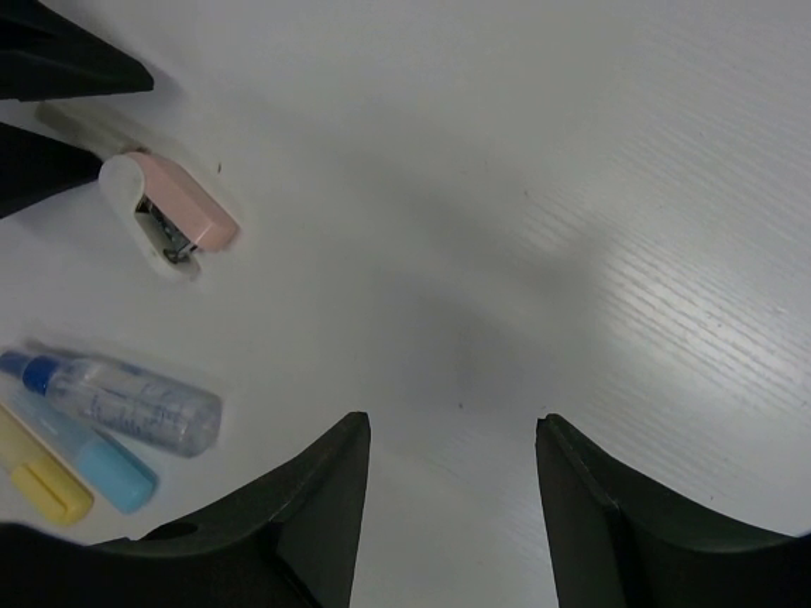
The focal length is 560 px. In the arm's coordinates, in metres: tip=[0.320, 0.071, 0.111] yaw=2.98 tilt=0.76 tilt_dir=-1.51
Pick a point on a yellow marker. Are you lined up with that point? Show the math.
Yellow marker: pixel (38, 476)
Going straight down, the gripper lands at: (508, 358)
Offset right in the picture ≈ -0.279 m
Offset up in the picture ≈ -0.075 m
Picture right, in the arm's axes = (cos(yaw), sin(yaw)) = (cos(2.98), sin(2.98)) = (-0.987, 0.161)
Picture up, in the arm's axes = (-sin(yaw), cos(yaw)) = (-0.161, -0.987)
Move = offset right * picture right + offset up * picture up = -0.279 * (-0.987, 0.161) + (-0.075) * (-0.161, -0.987) = (0.287, 0.029) m
Target = tip + move = (0.320, 0.071) + (0.287, 0.029) = (0.607, 0.100) m
Distance to move = sqrt(0.287^2 + 0.029^2) = 0.288 m
Lined up (within 0.02 m)? 0.288 >= 0.02, so no
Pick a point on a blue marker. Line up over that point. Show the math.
Blue marker: pixel (107, 466)
Going straight down, the gripper lands at: (508, 358)
Offset right in the picture ≈ -0.227 m
Offset up in the picture ≈ -0.065 m
Picture right, in the arm's axes = (cos(yaw), sin(yaw)) = (cos(2.98), sin(2.98)) = (-0.987, 0.161)
Picture up, in the arm's axes = (-sin(yaw), cos(yaw)) = (-0.161, -0.987)
Move = offset right * picture right + offset up * picture up = -0.227 * (-0.987, 0.161) + (-0.065) * (-0.161, -0.987) = (0.235, 0.028) m
Target = tip + move = (0.320, 0.071) + (0.235, 0.028) = (0.555, 0.099) m
Distance to move = sqrt(0.235^2 + 0.028^2) = 0.237 m
Lined up before the move (within 0.02 m)? 0.237 >= 0.02, so no
